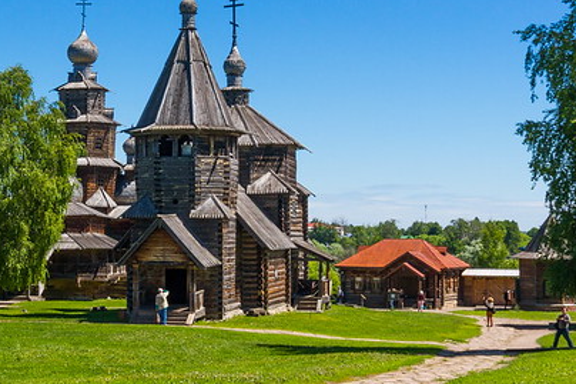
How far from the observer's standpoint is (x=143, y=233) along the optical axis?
4120cm

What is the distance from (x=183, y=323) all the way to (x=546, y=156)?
55.6ft

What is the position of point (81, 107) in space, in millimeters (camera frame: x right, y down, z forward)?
(-16969, -6940, 72948)

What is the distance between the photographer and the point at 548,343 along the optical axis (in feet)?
122

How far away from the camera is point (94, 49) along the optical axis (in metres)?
76.4

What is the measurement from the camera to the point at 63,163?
1907 inches

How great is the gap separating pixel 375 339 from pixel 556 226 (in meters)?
9.34

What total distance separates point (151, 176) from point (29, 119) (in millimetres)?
9536

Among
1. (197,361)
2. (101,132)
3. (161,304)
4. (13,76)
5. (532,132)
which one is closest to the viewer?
(197,361)

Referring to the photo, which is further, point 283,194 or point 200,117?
point 283,194

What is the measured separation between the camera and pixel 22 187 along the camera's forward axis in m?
45.3

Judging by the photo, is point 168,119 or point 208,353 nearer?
point 208,353

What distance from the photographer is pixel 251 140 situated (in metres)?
54.4

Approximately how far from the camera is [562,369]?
76.8 feet

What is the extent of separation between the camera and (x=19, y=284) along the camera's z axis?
150ft

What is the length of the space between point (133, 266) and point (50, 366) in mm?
17274

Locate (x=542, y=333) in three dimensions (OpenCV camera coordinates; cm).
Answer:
(1248, 698, 4631)

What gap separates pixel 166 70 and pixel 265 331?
14525mm

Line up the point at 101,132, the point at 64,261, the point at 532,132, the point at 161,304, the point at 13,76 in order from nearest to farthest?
the point at 532,132 < the point at 161,304 < the point at 13,76 < the point at 64,261 < the point at 101,132

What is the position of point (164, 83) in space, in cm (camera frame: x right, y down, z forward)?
(-608, -534, 4401)

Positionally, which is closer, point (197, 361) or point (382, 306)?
point (197, 361)

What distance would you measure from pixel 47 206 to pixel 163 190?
23.9 ft

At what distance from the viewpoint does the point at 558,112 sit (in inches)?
1232
